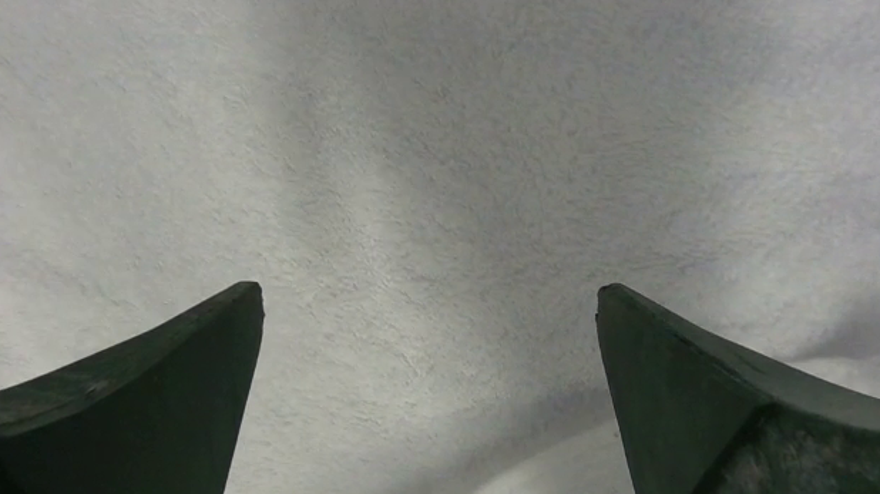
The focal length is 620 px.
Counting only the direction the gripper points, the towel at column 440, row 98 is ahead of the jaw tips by 7.7 cm.
